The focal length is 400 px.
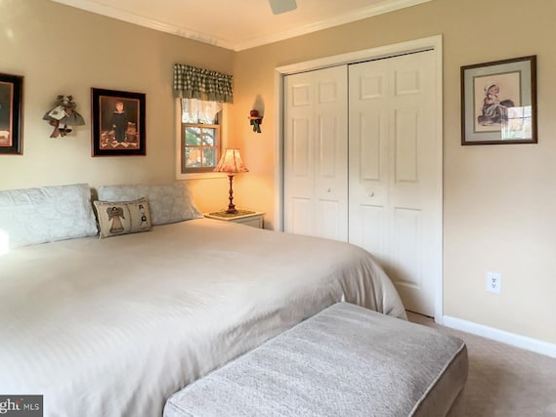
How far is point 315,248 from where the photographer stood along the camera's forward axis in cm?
236

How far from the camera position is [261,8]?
3151 millimetres

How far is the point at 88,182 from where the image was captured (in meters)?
3.13

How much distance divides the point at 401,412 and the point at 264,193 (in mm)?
2986

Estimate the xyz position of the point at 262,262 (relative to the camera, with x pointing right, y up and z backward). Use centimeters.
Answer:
(-8, -28, -207)

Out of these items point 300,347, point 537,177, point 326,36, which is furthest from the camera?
point 326,36

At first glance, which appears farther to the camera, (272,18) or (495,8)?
(272,18)

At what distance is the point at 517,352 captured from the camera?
8.28ft

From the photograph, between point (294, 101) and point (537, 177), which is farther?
point (294, 101)

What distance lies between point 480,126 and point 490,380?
158cm

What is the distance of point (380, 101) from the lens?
3185 mm

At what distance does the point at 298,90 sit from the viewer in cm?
375

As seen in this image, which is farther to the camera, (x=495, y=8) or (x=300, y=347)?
(x=495, y=8)

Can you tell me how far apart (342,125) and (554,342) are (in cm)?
217

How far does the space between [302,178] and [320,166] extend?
23 centimetres

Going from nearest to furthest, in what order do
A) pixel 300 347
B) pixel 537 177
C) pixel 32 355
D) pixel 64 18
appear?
pixel 32 355 → pixel 300 347 → pixel 537 177 → pixel 64 18

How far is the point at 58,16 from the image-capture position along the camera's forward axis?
9.51 feet

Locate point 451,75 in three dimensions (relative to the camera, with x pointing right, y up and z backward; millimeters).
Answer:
(1210, 924, -2765)

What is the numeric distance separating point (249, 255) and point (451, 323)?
5.49 feet

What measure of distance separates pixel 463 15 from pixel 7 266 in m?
3.12

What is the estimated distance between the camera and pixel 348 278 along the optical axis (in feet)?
7.10

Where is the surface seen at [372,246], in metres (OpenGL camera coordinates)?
(0.80, -0.32, -3.36)

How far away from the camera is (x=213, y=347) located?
1431 millimetres
